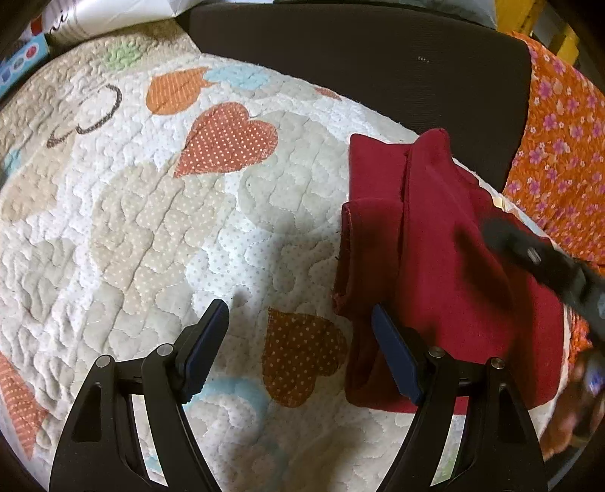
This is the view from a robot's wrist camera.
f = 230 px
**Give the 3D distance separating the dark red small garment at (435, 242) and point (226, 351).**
6.0in

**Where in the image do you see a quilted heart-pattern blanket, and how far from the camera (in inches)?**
(151, 212), 5.7in

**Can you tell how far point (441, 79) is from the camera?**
8.6in

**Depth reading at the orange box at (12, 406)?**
Not found

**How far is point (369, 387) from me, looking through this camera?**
4.5in

